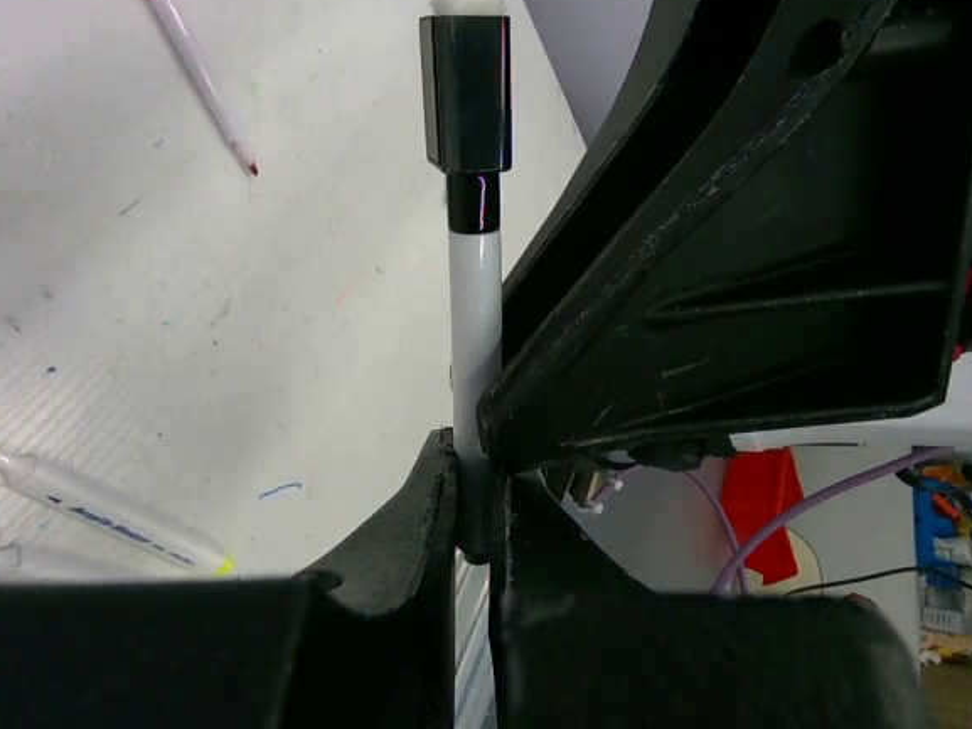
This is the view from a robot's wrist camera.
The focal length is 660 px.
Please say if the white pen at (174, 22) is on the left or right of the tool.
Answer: left
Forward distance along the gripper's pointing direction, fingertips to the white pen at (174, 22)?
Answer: 8.4 in
